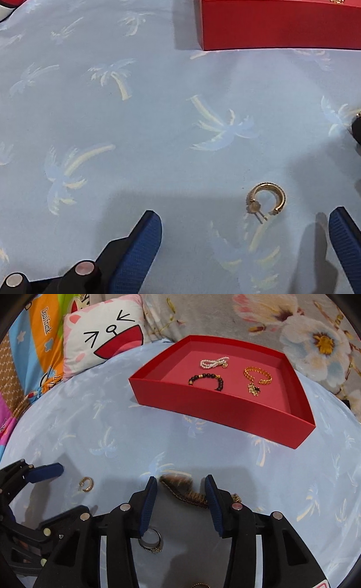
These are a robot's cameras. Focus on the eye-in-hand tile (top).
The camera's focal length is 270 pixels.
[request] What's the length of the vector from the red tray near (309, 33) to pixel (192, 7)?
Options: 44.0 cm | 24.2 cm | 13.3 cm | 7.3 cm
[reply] 13.3 cm
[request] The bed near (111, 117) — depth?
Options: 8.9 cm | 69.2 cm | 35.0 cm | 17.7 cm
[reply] 17.7 cm
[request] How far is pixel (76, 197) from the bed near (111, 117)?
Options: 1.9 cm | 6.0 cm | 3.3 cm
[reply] 6.0 cm
